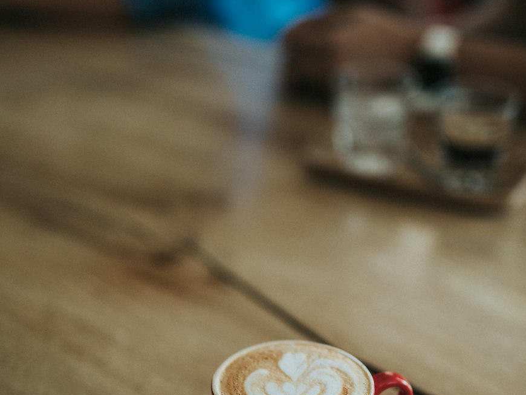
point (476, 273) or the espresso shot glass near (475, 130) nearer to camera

point (476, 273)

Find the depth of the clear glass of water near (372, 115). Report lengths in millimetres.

around 1177 mm

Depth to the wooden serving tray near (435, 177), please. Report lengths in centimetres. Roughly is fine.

around 111 cm

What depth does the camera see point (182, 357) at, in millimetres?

around 829 mm

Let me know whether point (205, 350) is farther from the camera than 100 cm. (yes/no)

no

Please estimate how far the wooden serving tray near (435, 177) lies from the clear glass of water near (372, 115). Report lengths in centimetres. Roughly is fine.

around 11 cm

